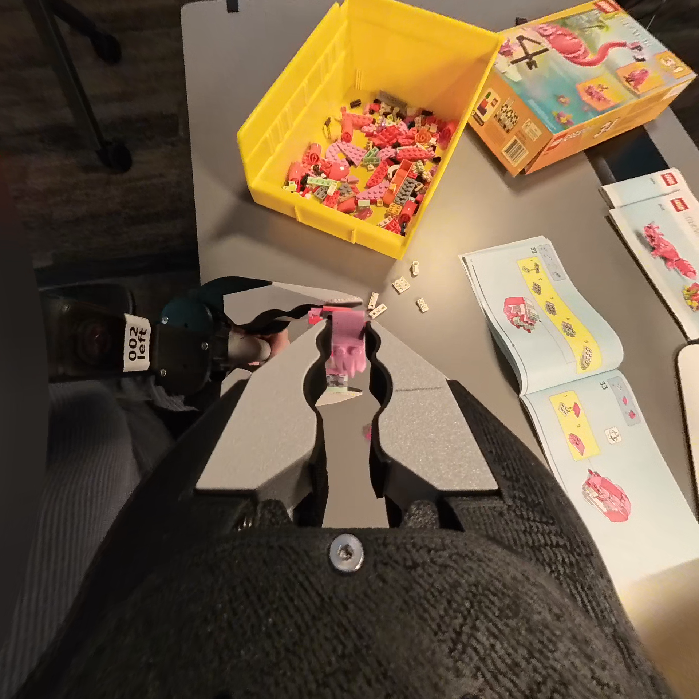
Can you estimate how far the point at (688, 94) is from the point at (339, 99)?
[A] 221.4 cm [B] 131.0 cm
[A]
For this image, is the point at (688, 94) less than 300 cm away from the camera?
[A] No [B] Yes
[B]
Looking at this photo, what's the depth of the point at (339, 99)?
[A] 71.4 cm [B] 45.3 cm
[B]
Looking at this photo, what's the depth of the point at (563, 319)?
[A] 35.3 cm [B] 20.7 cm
[A]
